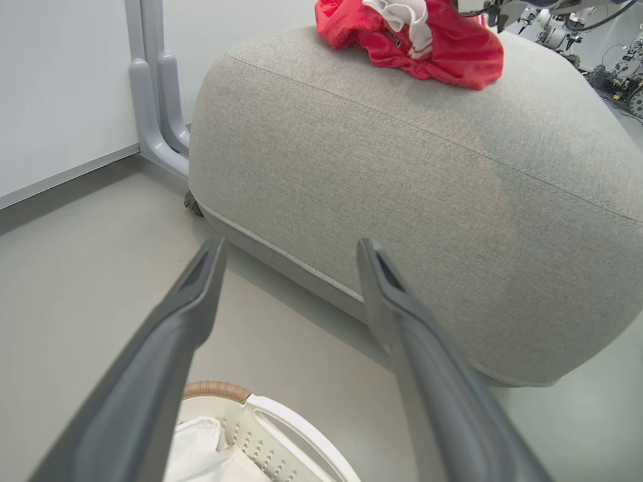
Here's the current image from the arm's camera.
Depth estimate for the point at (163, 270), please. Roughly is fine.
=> About 51 cm from the camera.
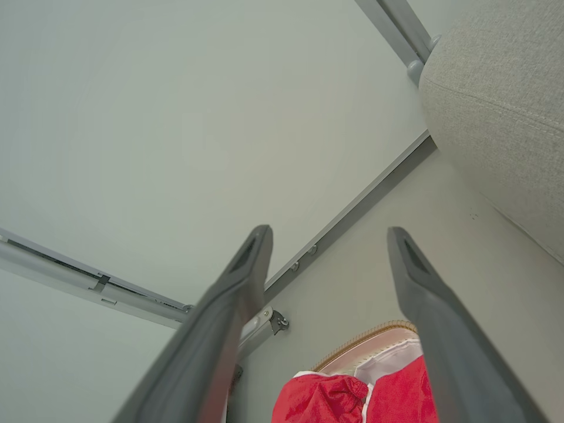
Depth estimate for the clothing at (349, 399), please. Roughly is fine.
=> About 45 cm from the camera.
